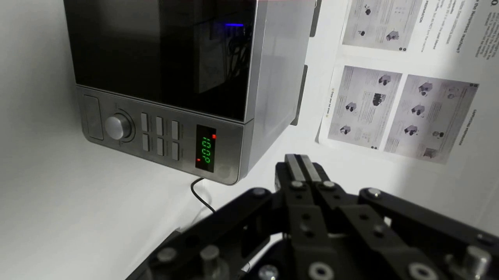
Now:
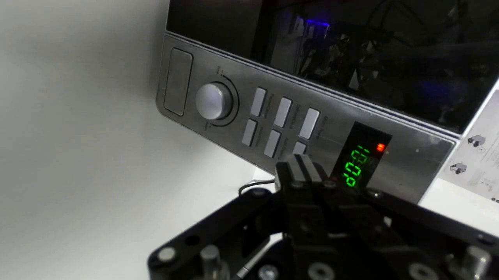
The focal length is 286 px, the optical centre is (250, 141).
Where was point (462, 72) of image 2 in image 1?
[232, 88]
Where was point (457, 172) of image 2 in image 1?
[345, 132]
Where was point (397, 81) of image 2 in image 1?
[207, 97]
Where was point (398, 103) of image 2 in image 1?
[212, 109]
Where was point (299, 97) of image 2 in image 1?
[165, 115]
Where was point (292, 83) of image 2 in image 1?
[159, 107]
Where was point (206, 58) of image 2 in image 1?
[106, 98]
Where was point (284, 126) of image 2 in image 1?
[163, 134]
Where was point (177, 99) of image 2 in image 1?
[96, 129]
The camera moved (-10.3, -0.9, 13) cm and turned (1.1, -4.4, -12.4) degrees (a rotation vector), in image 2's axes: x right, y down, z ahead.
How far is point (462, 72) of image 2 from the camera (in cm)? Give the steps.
In image 1: (232, 88)
Lens distortion: small
Corrected for the turn = (232, 88) rotated by (-1.1, 4.4, 12.4) degrees = (265, 93)
Shift in x = 265 - 462 = -197 px
Pixels from centre = 265 - 250 = 15 px
Depth = (focal length * move right - pixels from centre * move ahead) / shift = (286 * (-10.3) - 15 * 13) / (-197) = (-2945.8 - 195) / (-197) = -3140.8 / (-197) = 15.9 cm
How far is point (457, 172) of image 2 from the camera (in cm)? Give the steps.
In image 1: (345, 132)
Lens distortion: small
Corrected for the turn = (345, 132) rotated by (-1.1, 4.4, 12.4) degrees = (369, 161)
Shift in x = 369 - 457 = -88 px
Pixels from centre = 369 - 250 = 119 px
Depth = (focal length * move right - pixels from centre * move ahead) / shift = (286 * (-10.3) - 119 * 13) / (-88) = (-2945.8 - 1547) / (-88) = -4492.8 / (-88) = 51.1 cm
